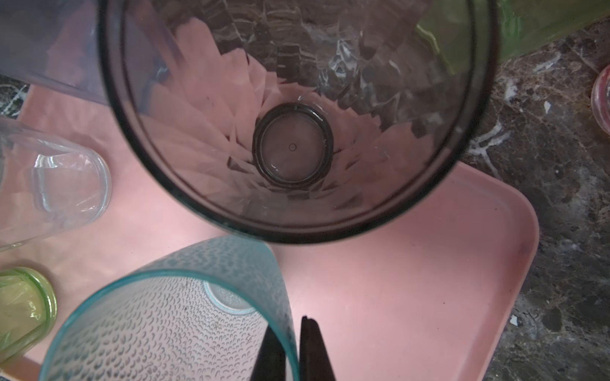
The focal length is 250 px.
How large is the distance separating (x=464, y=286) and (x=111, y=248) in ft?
0.895

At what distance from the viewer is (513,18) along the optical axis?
142mm

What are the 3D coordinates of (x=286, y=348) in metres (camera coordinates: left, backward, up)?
(0.006, -0.072, -0.043)

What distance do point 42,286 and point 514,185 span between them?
0.369 metres

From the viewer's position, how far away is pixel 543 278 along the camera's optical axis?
20.6cm

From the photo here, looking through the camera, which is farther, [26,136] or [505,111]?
[505,111]

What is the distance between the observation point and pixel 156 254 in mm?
184

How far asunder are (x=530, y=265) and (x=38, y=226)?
338mm

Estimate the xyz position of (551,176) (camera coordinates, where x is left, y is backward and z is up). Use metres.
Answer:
(-0.191, -0.206, 0.010)

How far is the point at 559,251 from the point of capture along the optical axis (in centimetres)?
20.7

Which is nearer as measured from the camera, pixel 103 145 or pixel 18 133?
pixel 18 133

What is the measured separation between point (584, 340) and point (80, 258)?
0.397 meters

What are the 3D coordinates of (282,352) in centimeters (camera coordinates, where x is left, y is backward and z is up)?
(0.7, -7.2, -4.4)

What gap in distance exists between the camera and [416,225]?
0.197 meters

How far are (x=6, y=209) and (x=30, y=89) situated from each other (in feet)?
0.369

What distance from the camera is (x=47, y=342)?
18.0 cm

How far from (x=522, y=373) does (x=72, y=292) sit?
35.6 cm

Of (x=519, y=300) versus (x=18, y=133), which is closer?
(x=18, y=133)

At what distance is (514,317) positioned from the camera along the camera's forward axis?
20.5cm

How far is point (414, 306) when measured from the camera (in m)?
0.196

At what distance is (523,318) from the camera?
8.08 inches
